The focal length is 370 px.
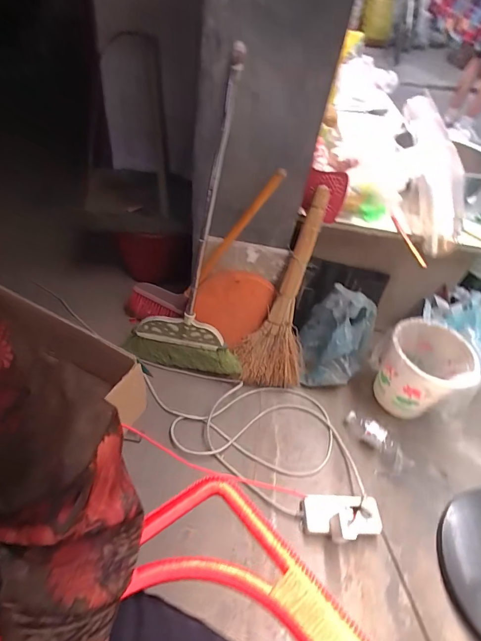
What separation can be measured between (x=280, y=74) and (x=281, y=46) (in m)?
0.050

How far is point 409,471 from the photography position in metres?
0.989

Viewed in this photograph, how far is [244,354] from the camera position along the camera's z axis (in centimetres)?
102.7

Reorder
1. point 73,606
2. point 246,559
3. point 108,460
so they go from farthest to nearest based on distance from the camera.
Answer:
point 246,559, point 108,460, point 73,606

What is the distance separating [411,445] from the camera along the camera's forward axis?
104.9cm

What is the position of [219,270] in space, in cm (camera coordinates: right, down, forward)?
(-6.0, -14.3, 103.7)

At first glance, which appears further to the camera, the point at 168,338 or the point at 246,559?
the point at 168,338

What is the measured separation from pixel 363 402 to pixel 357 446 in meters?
0.163

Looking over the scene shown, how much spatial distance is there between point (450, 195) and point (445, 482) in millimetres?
910

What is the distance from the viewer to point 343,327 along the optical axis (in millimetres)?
1044

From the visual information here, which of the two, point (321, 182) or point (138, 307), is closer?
point (321, 182)

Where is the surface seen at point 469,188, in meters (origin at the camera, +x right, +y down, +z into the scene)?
(0.717, -0.412, 1.142)

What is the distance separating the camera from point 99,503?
30.1 cm

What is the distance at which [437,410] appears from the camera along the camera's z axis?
3.647 ft

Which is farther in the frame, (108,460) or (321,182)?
(321,182)

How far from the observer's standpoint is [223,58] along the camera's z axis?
2.314 feet

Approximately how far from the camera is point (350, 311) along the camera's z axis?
1040 millimetres

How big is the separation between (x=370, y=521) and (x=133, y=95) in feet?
4.194

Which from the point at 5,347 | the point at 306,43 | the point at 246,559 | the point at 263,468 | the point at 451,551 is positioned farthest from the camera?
the point at 451,551

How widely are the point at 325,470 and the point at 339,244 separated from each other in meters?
0.613

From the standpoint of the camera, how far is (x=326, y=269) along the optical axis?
4.542ft

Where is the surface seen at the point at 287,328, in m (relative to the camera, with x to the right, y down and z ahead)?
(0.130, 0.022, 1.003)

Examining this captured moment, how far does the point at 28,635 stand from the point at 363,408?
40.81 inches
